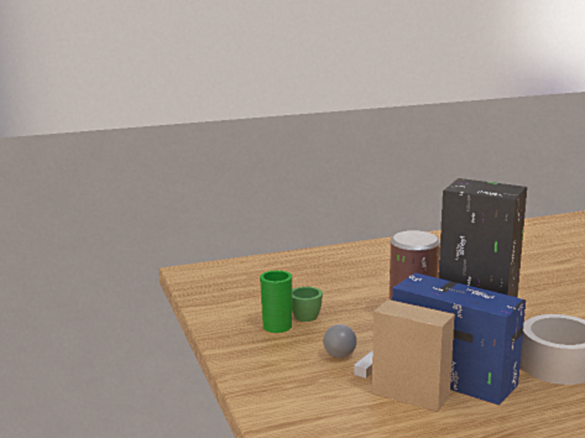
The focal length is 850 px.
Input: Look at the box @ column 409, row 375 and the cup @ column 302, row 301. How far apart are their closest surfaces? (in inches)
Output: 7.1 in
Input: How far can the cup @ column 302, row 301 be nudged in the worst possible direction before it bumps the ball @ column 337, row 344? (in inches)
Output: 3.2 in
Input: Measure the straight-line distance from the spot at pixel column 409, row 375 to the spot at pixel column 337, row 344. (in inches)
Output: 5.0 in
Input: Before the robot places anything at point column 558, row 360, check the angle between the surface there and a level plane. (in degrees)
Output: 90 degrees
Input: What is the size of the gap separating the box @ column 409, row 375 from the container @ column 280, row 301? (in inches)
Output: 7.1 in
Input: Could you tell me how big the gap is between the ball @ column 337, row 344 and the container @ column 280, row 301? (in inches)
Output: 3.1 in
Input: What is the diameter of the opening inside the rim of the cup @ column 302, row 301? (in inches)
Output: 1.5 in
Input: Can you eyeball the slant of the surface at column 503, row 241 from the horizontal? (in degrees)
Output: 90 degrees
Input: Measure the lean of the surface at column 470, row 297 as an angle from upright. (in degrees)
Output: 90 degrees
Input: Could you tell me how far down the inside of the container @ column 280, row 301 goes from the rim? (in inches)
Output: 2.9 in
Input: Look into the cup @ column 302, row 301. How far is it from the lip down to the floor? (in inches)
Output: 1.3 in
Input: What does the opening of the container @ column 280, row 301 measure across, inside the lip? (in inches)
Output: 1.4 in
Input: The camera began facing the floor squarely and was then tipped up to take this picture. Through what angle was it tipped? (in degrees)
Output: 71 degrees
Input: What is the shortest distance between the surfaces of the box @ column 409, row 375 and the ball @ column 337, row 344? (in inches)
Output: 2.4 in
